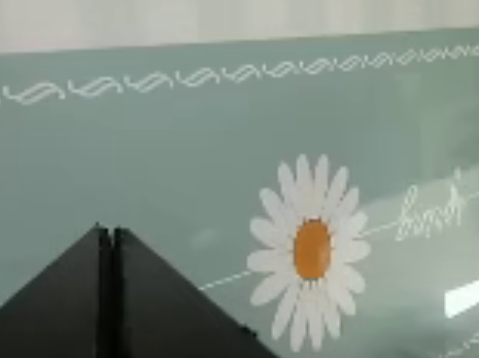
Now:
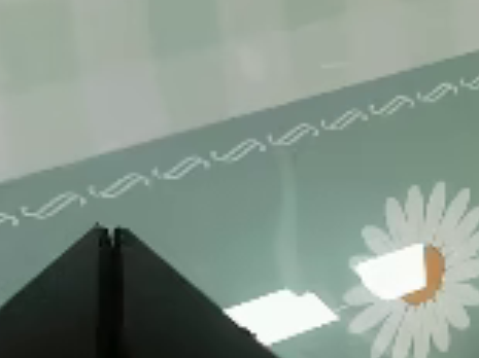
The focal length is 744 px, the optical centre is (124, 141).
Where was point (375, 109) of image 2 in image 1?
[267, 69]
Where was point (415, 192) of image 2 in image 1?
[303, 162]
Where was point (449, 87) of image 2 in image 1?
[326, 63]
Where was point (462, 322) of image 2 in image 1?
[349, 308]
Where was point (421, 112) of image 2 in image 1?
[305, 82]
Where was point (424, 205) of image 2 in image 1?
[312, 176]
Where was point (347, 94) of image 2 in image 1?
[244, 48]
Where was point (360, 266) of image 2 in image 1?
[260, 231]
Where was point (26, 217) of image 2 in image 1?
out of view
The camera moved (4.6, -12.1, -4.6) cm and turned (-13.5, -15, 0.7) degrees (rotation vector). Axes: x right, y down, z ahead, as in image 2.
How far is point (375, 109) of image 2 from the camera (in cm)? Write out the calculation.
Same point in image 1: (267, 69)
Lens distortion: small
With the camera's turn undone = (267, 69) rotated by (13.5, 15, -0.7) degrees = (499, -136)
Parallax in y = -136 − 109 = -245 px
Pixels from centre = -136 − 141 = -277 px
Depth = (focal length × move down − pixels from centre × move ahead) ÷ parallax = (744 × (-12.1) − (-277) × (-4.6)) ÷ (-245) = (-9002.4 − 1274.2) ÷ (-245) = -10276.6 ÷ (-245) = 41.9 cm
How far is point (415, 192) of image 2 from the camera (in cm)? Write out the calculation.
Same point in image 1: (303, 162)
Lens distortion: small
With the camera's turn undone = (303, 162) rotated by (13.5, 15, -0.7) degrees = (536, -28)
Parallax in y = -28 − 192 = -220 px
Pixels from centre = -28 − 141 = -169 px
Depth = (focal length × move down − pixels from centre × move ahead) ÷ parallax = (744 × (-12.1) − (-169) × (-4.6)) ÷ (-220) = (-9002.4 − 777.4) ÷ (-220) = -9779.8 ÷ (-220) = 44.5 cm
